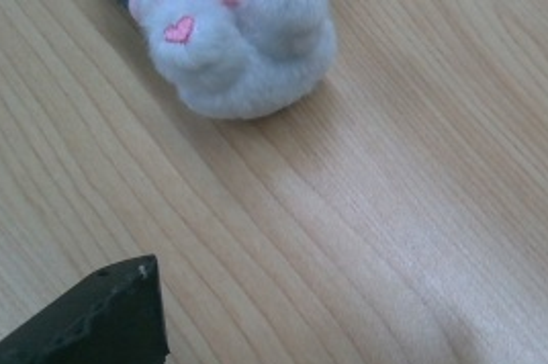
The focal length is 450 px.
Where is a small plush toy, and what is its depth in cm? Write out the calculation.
Position in the image: (244, 52)
Opposite edges: (152, 59), (332, 59)
Apparent size = 332 − 152 = 180 px
True size ≈ 5.1 cm
Depth = focal length × true size ÷ apparent size = 450 × 5.1 ÷ 180 = 12.8 cm
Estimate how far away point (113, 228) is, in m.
0.147
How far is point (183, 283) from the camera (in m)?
0.143
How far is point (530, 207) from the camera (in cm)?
14.8
